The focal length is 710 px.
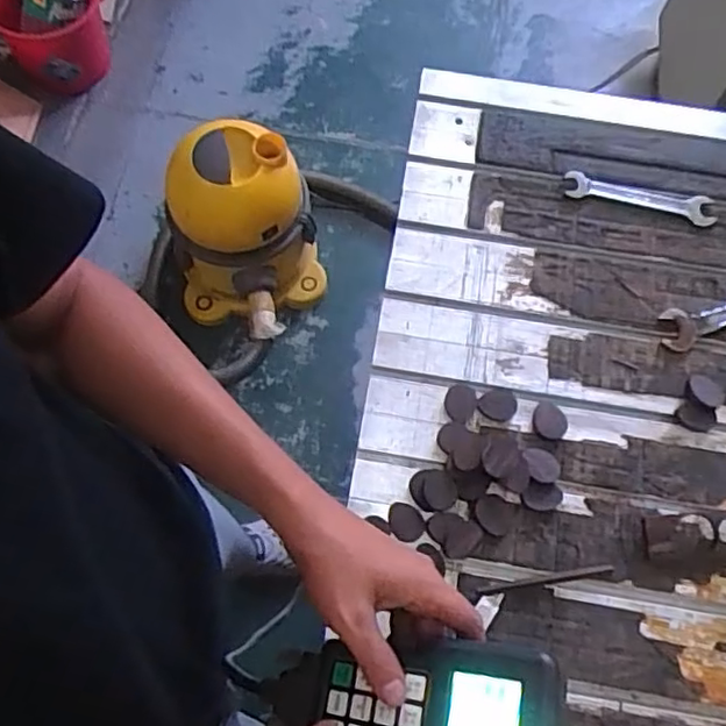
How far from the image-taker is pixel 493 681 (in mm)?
394

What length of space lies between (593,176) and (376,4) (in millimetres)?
1361

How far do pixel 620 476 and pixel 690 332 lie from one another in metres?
0.200

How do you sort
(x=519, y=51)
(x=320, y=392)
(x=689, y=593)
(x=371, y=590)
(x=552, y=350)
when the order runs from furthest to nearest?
(x=519, y=51)
(x=320, y=392)
(x=552, y=350)
(x=689, y=593)
(x=371, y=590)

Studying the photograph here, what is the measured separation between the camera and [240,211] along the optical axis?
140.9cm

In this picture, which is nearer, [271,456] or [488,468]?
[271,456]

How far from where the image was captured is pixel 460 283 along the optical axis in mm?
868

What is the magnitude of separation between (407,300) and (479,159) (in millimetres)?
230

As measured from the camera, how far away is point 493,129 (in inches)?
37.72

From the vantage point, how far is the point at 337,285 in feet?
5.829

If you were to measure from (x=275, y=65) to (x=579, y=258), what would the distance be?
52.91 inches

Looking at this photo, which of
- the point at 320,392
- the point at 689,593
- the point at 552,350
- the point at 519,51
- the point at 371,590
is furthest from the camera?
the point at 519,51

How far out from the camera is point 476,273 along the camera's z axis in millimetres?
873

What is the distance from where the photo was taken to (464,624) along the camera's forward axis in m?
0.424

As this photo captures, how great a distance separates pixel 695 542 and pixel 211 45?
1796mm

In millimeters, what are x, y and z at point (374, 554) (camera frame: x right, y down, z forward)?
(7, 113, 417)

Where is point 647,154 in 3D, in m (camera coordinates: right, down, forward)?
(0.377, -0.277, 0.937)

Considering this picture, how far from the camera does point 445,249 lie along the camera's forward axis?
885 mm

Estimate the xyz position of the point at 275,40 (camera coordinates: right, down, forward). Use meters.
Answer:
(-0.244, -0.897, 1.962)

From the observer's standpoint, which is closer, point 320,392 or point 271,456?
point 271,456

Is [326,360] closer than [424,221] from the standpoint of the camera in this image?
No

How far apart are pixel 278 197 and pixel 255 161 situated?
86 millimetres

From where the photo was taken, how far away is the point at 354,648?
1.327ft
